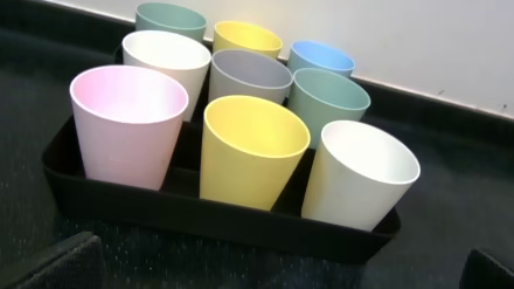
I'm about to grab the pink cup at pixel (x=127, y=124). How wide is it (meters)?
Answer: 0.071 m
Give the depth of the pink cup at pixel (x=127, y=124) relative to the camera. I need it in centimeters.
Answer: 24.2 cm
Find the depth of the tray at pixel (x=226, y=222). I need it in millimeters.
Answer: 296 mm
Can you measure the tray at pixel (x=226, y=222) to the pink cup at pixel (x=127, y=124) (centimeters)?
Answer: 10.8 cm
